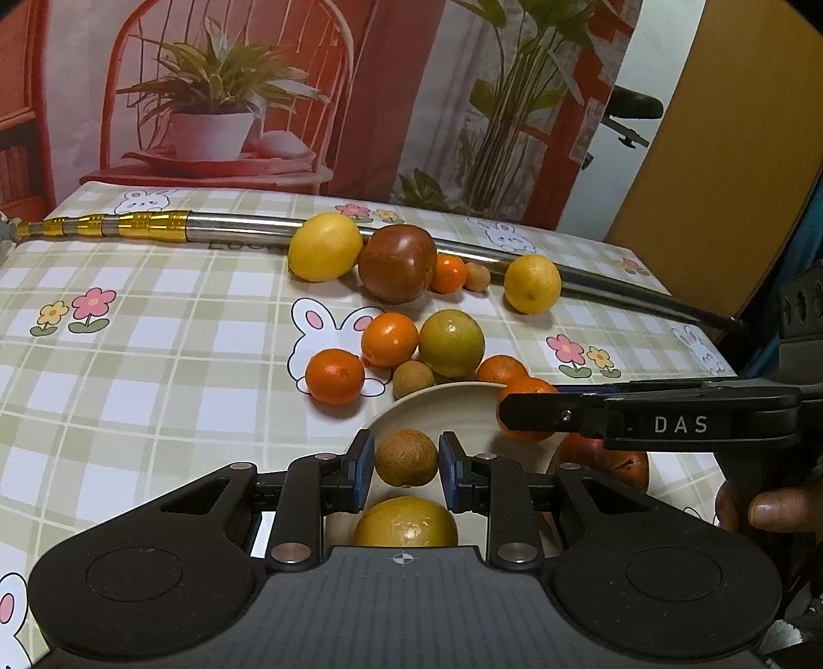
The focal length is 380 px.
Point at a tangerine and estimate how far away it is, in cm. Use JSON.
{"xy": [335, 372], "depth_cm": 21.1}
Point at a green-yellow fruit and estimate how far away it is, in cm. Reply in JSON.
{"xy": [324, 249], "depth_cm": 27.8}
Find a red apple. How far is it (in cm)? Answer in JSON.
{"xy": [624, 465], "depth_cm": 15.0}
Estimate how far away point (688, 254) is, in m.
0.522
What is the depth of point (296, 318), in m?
0.272
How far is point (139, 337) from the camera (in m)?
0.219
